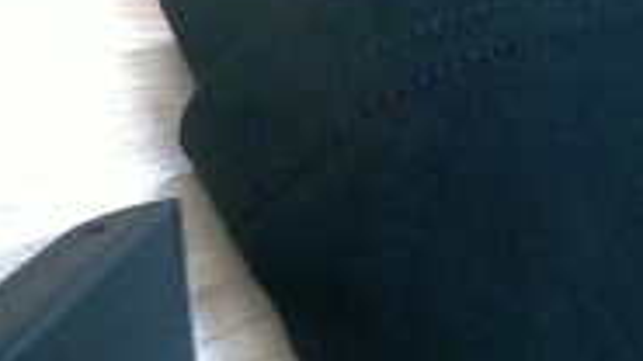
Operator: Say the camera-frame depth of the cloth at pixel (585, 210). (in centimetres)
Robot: 8.3 cm
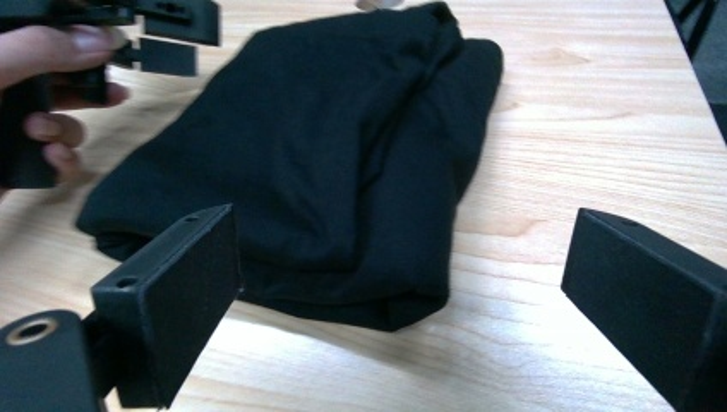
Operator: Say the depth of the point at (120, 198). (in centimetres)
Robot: 16.3 cm
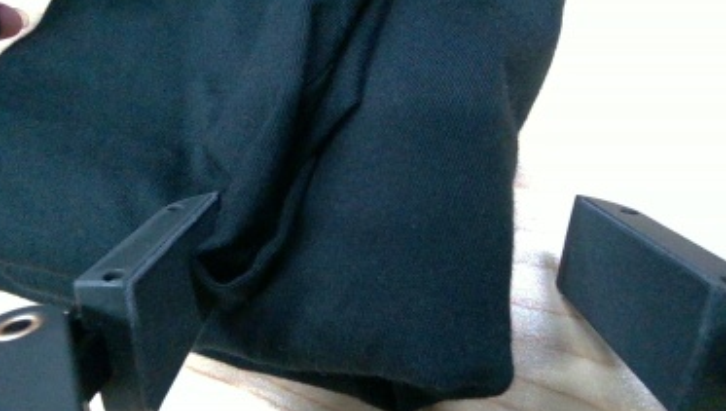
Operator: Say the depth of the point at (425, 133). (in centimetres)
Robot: 7.5 cm
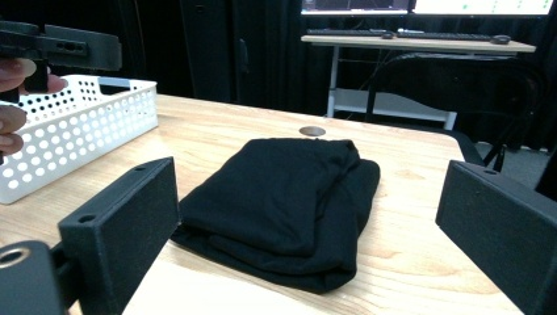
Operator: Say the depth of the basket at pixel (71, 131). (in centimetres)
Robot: 37.7 cm
